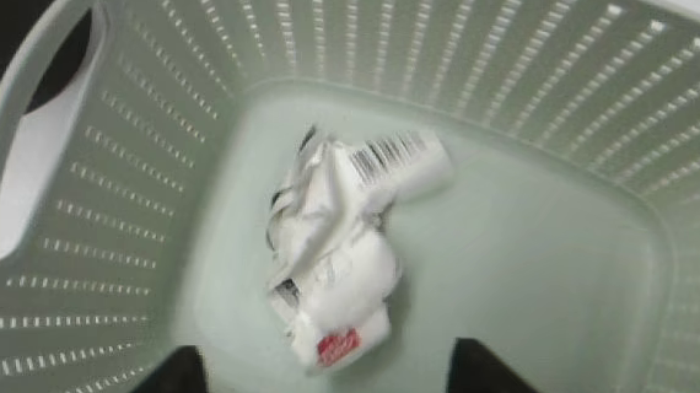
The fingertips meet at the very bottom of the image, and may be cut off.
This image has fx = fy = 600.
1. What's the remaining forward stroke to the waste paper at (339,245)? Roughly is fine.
About 10 cm along the axis.
